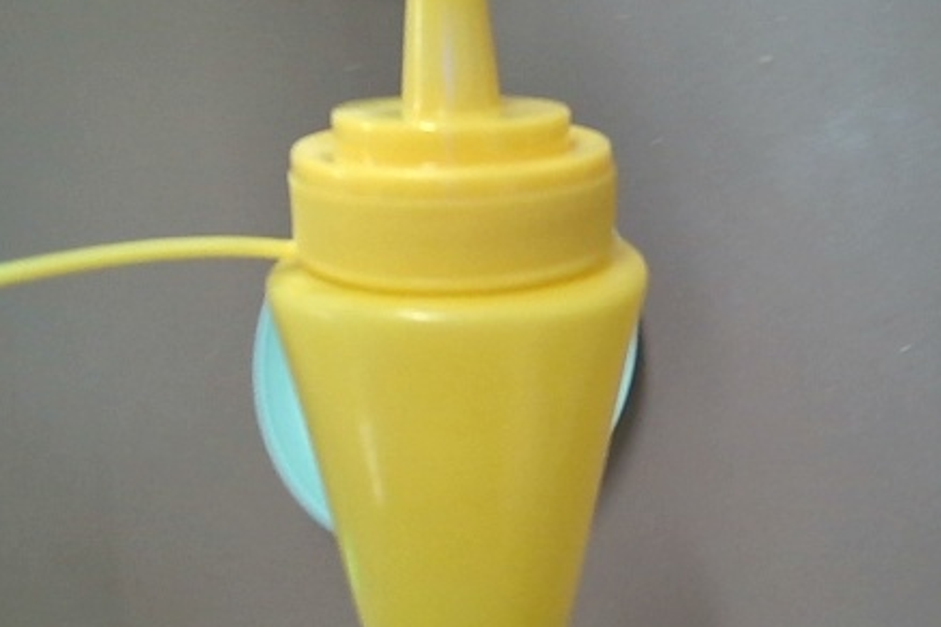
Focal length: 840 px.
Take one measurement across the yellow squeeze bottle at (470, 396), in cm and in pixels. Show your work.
Physical span ≈ 3.4 cm
Edge pixels: (289, 363), (608, 421)
Apparent span = √((608 - 289)² + (421 - 363)²) = 324 px
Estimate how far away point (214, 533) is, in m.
0.45
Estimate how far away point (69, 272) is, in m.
0.52
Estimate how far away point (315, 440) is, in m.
0.09
